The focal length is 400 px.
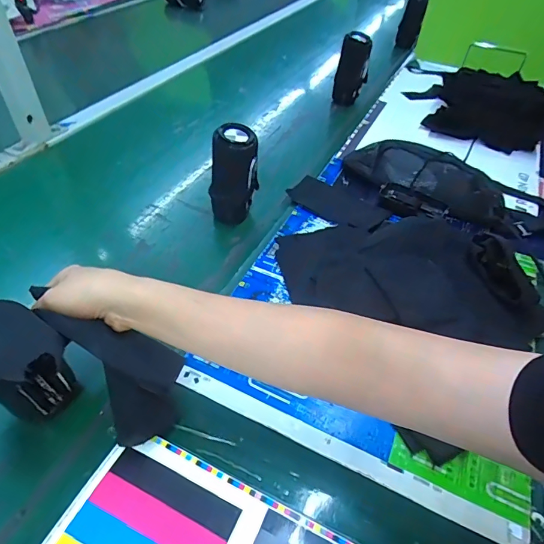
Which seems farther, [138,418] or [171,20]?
[171,20]

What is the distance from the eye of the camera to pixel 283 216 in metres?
0.645

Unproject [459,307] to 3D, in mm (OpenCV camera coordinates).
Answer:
(224, 42, 483)

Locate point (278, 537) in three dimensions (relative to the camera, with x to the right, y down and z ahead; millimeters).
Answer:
(6, 227, 346)

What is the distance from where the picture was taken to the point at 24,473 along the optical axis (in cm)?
38.5

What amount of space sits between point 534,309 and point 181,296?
0.451m

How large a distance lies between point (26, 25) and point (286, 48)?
721mm

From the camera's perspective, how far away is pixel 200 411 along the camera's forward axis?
419 mm

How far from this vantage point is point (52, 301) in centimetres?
35.8

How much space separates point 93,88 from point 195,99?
51.8cm

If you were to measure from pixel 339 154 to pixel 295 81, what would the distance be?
1.379ft

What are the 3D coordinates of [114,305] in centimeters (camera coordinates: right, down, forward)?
(-13.4, 2.9, 34.6)

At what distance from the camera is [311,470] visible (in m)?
0.386

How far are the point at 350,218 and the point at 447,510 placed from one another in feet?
1.347

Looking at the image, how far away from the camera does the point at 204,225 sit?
643mm

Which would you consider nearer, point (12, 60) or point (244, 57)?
point (12, 60)

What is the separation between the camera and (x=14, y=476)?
382 mm

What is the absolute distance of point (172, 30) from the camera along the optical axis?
1.389 meters

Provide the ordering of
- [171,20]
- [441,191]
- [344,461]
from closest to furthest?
[344,461], [441,191], [171,20]

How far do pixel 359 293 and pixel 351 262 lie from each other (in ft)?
0.127

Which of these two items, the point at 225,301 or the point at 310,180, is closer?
the point at 225,301

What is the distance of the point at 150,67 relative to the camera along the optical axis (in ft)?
4.734

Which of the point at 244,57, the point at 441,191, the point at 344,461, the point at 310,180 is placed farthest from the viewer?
the point at 244,57
